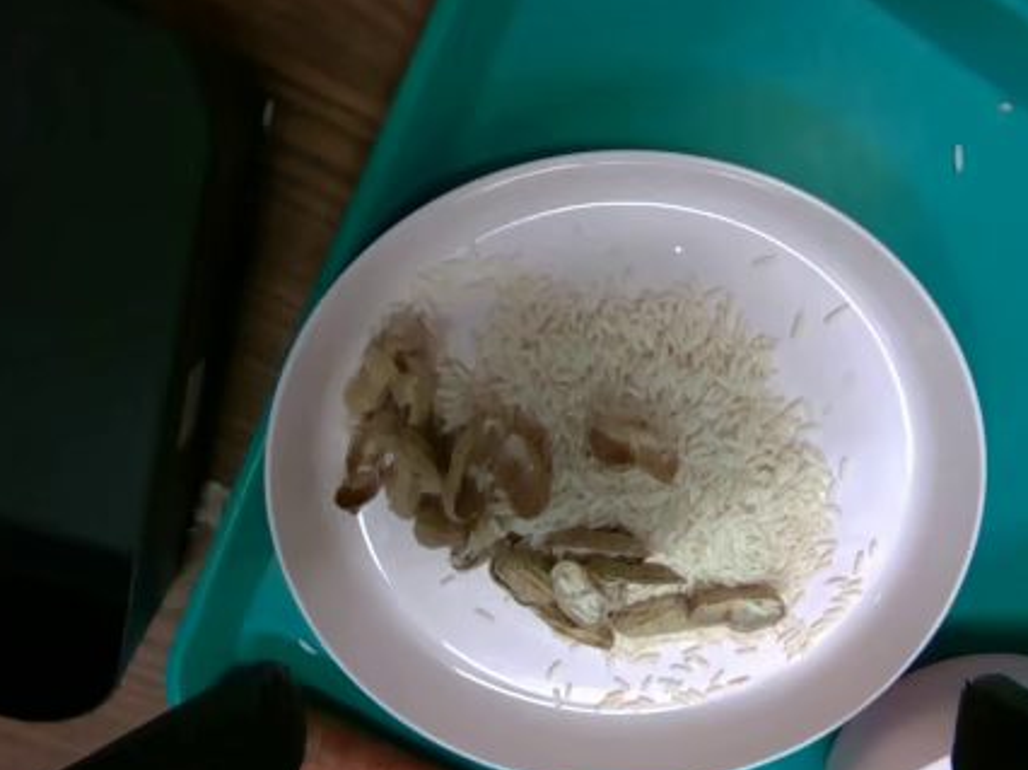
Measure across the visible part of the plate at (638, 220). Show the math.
Real size ≈ 18.2 cm
Opposite edges: (266, 469), (983, 469)
Apparent size = 983 − 266 = 717 px
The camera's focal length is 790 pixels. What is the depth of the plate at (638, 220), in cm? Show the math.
Depth = focal length × real size / apparent size = 790 × 18.2 / 717 = 20.1 cm
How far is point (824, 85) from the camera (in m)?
0.18
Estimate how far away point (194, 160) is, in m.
0.19
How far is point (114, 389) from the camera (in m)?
0.21
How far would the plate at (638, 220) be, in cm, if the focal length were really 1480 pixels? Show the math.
Depth = focal length × real size / apparent size = 1480 × 18.2 / 717 = 37.6 cm
